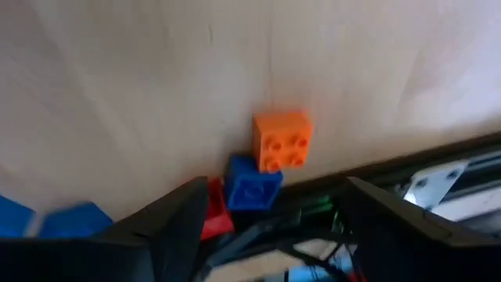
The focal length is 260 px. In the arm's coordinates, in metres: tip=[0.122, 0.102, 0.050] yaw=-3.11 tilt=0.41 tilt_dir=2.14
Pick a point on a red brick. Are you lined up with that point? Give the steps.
Red brick: pixel (217, 211)
Spot straight below the gripper: (249, 112)
Gap right in the picture ≈ -0.027 m
Gap up in the picture ≈ -0.055 m
Picture right, in the arm's axes = (cos(yaw), sin(yaw)) = (cos(-3.11), sin(-3.11)) = (-1.000, -0.032)
Picture up, in the arm's axes = (-sin(yaw), cos(yaw)) = (0.032, -1.000)
Move = gap right × picture right + gap up × picture up = -0.027 × (-1.000, -0.032) + (-0.055) × (0.032, -1.000) = (0.025, 0.056) m
Target = tip + move = (0.122, 0.102) + (0.025, 0.056) = (0.147, 0.158) m
Length of the move = √(0.025² + 0.056²) = 0.061 m
Lined up (within 0.02 m)? 0.061 ≥ 0.02, so no
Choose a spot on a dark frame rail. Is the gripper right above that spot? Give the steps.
Dark frame rail: pixel (379, 170)
Spot straight below the gripper: (249, 112)
Gap right in the picture ≈ 0.109 m
Gap up in the picture ≈ -0.068 m
Picture right, in the arm's axes = (cos(yaw), sin(yaw)) = (cos(-3.11), sin(-3.11)) = (-1.000, -0.032)
Picture up, in the arm's axes = (-sin(yaw), cos(yaw)) = (0.032, -1.000)
Move = gap right × picture right + gap up × picture up = 0.109 × (-1.000, -0.032) + (-0.068) × (0.032, -1.000) = (-0.111, 0.065) m
Target = tip + move = (0.122, 0.102) + (-0.111, 0.065) = (0.011, 0.167) m
Length of the move = √((-0.111)² + 0.065²) = 0.129 m
Lined up (within 0.02 m)? 0.129 ≥ 0.02, so no
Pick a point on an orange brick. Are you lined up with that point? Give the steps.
Orange brick: pixel (282, 139)
Spot straight below the gripper: (249, 112)
Gap right in the picture ≈ 0.016 m
Gap up in the picture ≈ -0.010 m
Picture right, in the arm's axes = (cos(yaw), sin(yaw)) = (cos(-3.11), sin(-3.11)) = (-1.000, -0.032)
Picture up, in the arm's axes = (-sin(yaw), cos(yaw)) = (0.032, -1.000)
Move = gap right × picture right + gap up × picture up = 0.016 × (-1.000, -0.032) + (-0.010) × (0.032, -1.000) = (-0.016, 0.009) m
Target = tip + move = (0.122, 0.102) + (-0.016, 0.009) = (0.106, 0.111) m
Length of the move = √((-0.016)² + 0.009²) = 0.018 m
Lined up (within 0.02 m)? 0.018 < 0.02, so yes
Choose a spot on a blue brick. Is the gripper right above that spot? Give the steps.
Blue brick: pixel (252, 186)
Spot straight below the gripper: (249, 112)
Gap right in the picture ≈ -0.002 m
Gap up in the picture ≈ -0.044 m
Picture right, in the arm's axes = (cos(yaw), sin(yaw)) = (cos(-3.11), sin(-3.11)) = (-1.000, -0.032)
Picture up, in the arm's axes = (-sin(yaw), cos(yaw)) = (0.032, -1.000)
Move = gap right × picture right + gap up × picture up = -0.002 × (-1.000, -0.032) + (-0.044) × (0.032, -1.000) = (0.001, 0.044) m
Target = tip + move = (0.122, 0.102) + (0.001, 0.044) = (0.123, 0.146) m
Length of the move = √(0.001² + 0.044²) = 0.044 m
Lined up (within 0.02 m)? 0.044 ≥ 0.02, so no
